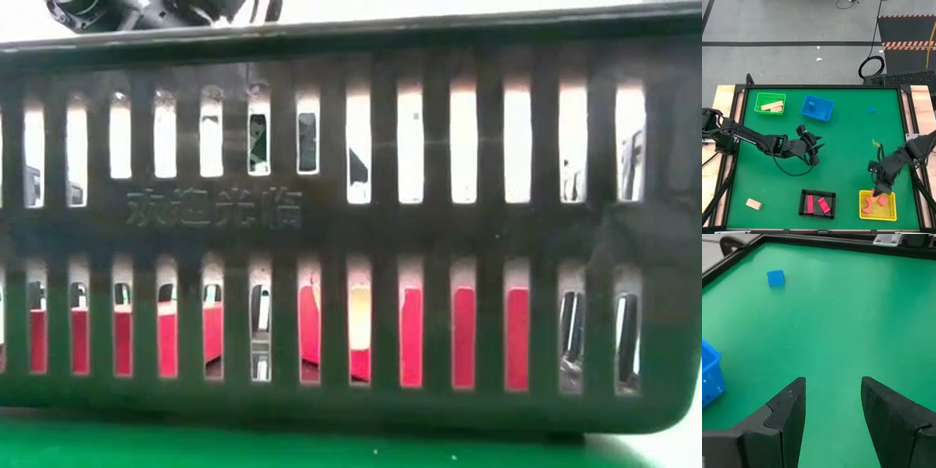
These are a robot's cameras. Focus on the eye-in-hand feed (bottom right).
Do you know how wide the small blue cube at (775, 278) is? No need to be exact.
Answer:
3 cm
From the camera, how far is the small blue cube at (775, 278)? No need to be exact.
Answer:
39 cm
